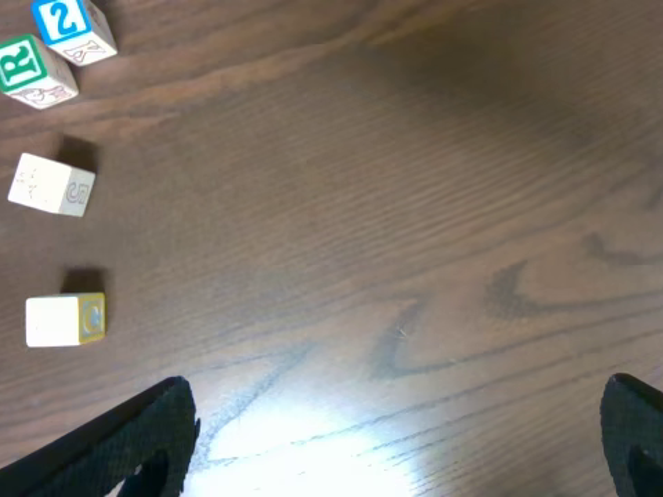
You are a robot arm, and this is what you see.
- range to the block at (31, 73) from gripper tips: 32 centimetres
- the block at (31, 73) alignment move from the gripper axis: left: 22 centimetres; up: 5 centimetres
